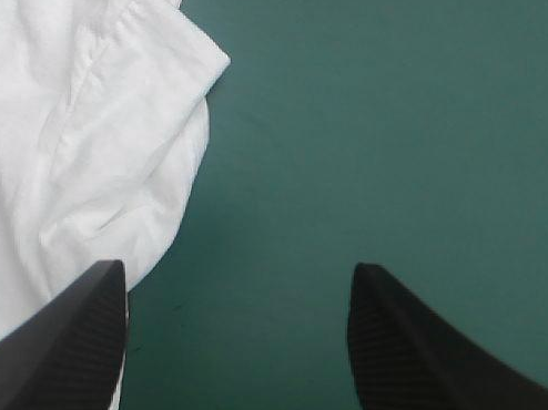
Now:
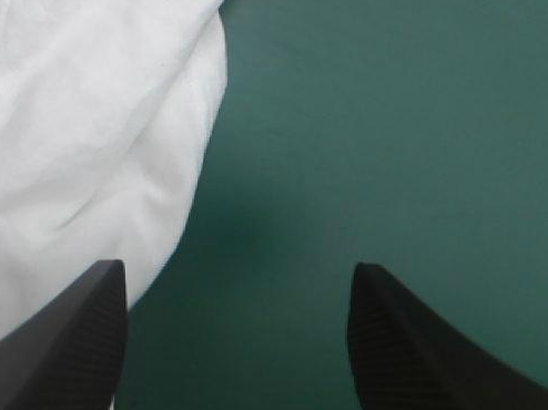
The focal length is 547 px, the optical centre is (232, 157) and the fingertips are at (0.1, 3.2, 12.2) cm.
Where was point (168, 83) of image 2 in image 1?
[171, 141]
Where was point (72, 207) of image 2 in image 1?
[110, 214]
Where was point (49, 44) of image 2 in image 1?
[100, 115]
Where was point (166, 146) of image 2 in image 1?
[169, 179]
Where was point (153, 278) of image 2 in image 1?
[156, 262]
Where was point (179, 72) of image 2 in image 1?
[178, 134]
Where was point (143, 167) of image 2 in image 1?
[153, 192]
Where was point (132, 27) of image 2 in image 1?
[151, 106]
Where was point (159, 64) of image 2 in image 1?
[166, 129]
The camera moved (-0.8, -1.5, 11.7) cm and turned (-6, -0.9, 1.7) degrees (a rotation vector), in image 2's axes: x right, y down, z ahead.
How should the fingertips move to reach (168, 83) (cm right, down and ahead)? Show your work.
Same point in image 1: (171, 141)
Lens distortion: small
Corrected for the turn = (171, 141) rotated by (6, 0.9, -1.7) degrees = (178, 85)
Parallax in x = 178 − 168 = 10 px
Pixels from centre = 178 − 232 = -54 px
Depth = (focal length × move right − pixels from centre × move ahead) ÷ parallax = (547 × (-0.8) − (-54) × 11.7) ÷ 10 = (-437.6 − (-631.8)) ÷ 10 = 194.2 ÷ 10 = 19.4 cm
Right of the camera = (x − centre x) × depth ÷ focal length = (168 − 232) × 19.4 ÷ 547 = -2.3 cm
Down from the camera = (y − centre y) × depth ÷ focal length = (83 − 157) × 19.4 ÷ 547 = -2.6 cm
From the fingertips = (right, down, depth) − fingertips = (-2.3, -2.6, 19.4) − (0.1, 3.2, 12.2) = (-2.4, -5.8, 7.2) cm
Between the fingers? no
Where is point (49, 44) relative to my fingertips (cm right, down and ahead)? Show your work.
Same point in image 1: (100, 115)
Lens distortion: small
Corrected for the turn = (100, 115) rotated by (6, 0.9, -1.7) degrees = (105, 61)
Parallax in x = 105 − 49 = 56 px
Pixels from centre = 105 − 232 = -127 px
Depth = (focal length × move right − pixels from centre × move ahead) ÷ parallax = (547 × (-0.8) − (-127) × 11.7) ÷ 56 = (-437.6 − (-1485.9)) ÷ 56 = 1048.3 ÷ 56 = 18.7 cm
Right of the camera = (x − centre x) × depth ÷ focal length = (49 − 232) × 18.7 ÷ 547 = -6.3 cm
Down from the camera = (y − centre y) × depth ÷ focal length = (44 − 157) × 18.7 ÷ 547 = -3.9 cm
From the fingertips = (right, down, depth) − fingertips = (-6.3, -3.9, 18.7) − (0.1, 3.2, 12.2) = (-6.4, -7.1, 6.5) cm
Between the fingers? no
